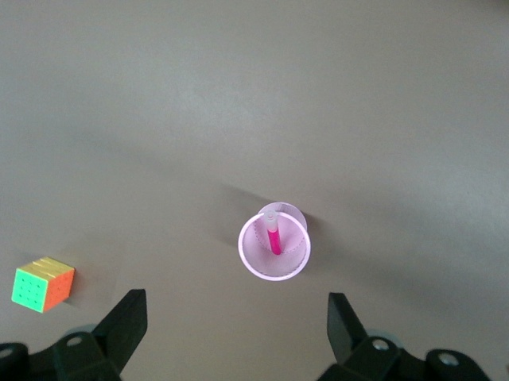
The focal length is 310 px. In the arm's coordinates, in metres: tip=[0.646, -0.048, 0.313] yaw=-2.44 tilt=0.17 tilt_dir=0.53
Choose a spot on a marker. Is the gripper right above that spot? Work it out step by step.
Marker: pixel (273, 237)
Where the gripper would land: (284, 222)
Gap right in the picture: about -0.010 m
Gap up in the picture: about -0.010 m
Picture right, in the arm's axes = (cos(yaw), sin(yaw)) = (cos(-2.44), sin(-2.44)) = (-0.764, -0.645)
Picture up, in the arm's axes = (-sin(yaw), cos(yaw)) = (0.645, -0.764)
Move = gap right * picture right + gap up * picture up = -0.010 * (-0.764, -0.645) + (-0.010) * (0.645, -0.764) = (0.001, 0.014) m
New position = tip + move = (0.646, -0.048) + (0.001, 0.014) = (0.647, -0.034) m
Distance to move = sqrt(0.001^2 + 0.014^2) = 0.014 m
Lined up (within 0.02 m)? 0.014 < 0.02, so yes
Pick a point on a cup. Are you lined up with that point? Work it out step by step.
Cup: pixel (254, 267)
Where the gripper would land: (284, 222)
Gap right in the picture: about -0.034 m
Gap up in the picture: about -0.046 m
Picture right, in the arm's axes = (cos(yaw), sin(yaw)) = (cos(-2.44), sin(-2.44)) = (-0.764, -0.645)
Picture up, in the arm's axes = (-sin(yaw), cos(yaw)) = (0.645, -0.764)
Move = gap right * picture right + gap up * picture up = -0.034 * (-0.764, -0.645) + (-0.046) * (0.645, -0.764) = (-0.004, 0.057) m
New position = tip + move = (0.646, -0.048) + (-0.004, 0.057) = (0.642, 0.009) m
Distance to move = sqrt((-0.004)^2 + 0.057^2) = 0.057 m
Lined up (within 0.02 m)? 0.057 >= 0.02, so no
